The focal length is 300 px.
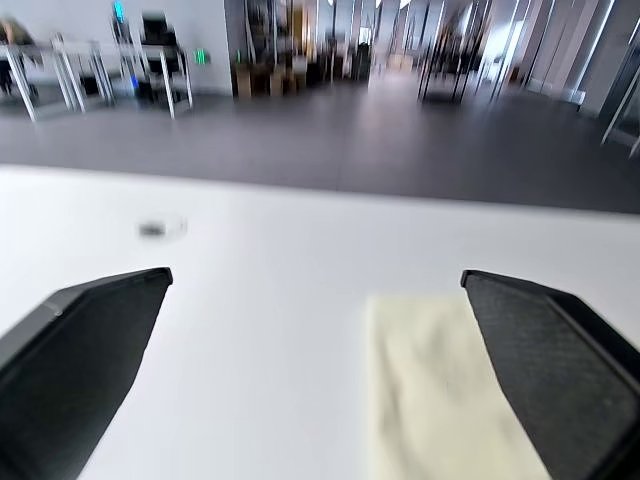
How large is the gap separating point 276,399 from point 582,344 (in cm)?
18.5

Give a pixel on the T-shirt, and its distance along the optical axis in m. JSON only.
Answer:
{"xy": [441, 391], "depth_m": 0.215}

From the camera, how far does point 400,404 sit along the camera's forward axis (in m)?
0.206

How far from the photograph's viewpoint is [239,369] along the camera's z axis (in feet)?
0.723

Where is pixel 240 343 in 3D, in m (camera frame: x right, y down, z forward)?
(-0.062, 0.068, 0.239)

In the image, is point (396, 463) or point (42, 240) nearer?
point (396, 463)

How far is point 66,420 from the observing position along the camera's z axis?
2.19 inches

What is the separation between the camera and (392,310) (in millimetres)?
278

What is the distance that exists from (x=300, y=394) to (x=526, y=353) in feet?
0.548

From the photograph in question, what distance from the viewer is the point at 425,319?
0.270 metres

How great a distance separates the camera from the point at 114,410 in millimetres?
74

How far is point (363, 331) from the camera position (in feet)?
0.839

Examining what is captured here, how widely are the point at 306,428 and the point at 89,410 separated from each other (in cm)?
15.3

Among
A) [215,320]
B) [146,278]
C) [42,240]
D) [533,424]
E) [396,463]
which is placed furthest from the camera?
[42,240]

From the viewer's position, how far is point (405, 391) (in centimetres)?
21.3

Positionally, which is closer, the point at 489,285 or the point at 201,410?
the point at 489,285

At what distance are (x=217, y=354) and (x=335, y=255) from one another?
167 millimetres

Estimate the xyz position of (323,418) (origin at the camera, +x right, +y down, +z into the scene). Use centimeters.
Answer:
(0.2, 10.4, 19.6)
